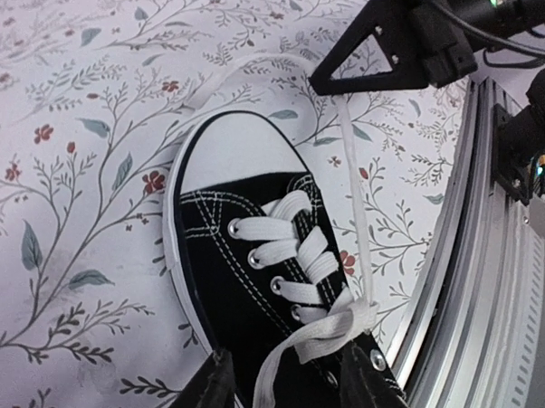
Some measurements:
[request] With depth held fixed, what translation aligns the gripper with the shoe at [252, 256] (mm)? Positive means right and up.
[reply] -16, 8
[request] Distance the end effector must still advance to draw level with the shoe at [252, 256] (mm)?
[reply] 50
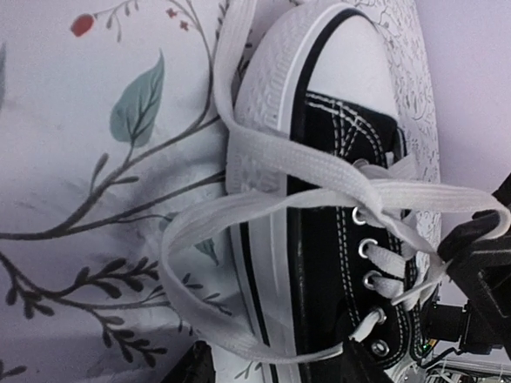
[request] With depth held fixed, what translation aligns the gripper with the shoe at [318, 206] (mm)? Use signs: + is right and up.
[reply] 13, 46
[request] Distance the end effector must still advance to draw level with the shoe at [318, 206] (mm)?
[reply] 22
